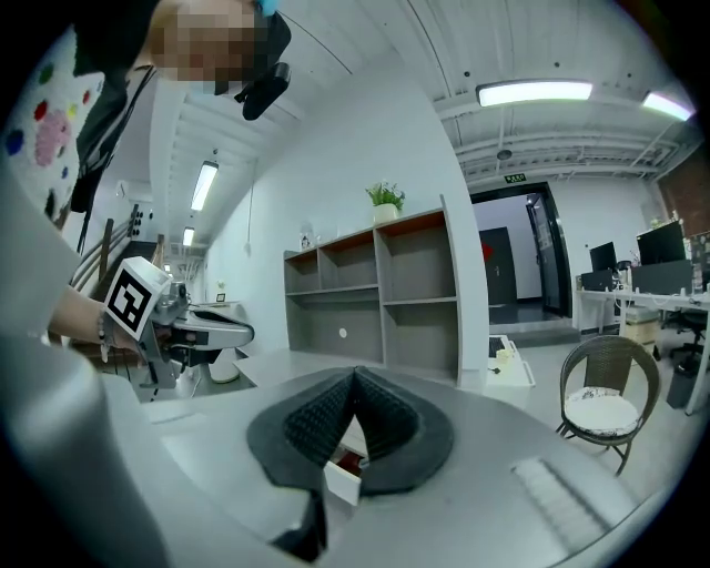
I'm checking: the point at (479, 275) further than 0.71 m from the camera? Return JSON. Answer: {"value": false}
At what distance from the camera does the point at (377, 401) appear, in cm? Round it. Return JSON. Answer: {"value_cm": 8}
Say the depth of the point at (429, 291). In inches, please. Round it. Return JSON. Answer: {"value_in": 24}
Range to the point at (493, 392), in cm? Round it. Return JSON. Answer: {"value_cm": 60}
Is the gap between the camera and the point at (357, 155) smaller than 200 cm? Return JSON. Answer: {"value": true}
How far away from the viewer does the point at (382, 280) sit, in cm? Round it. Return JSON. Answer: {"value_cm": 61}
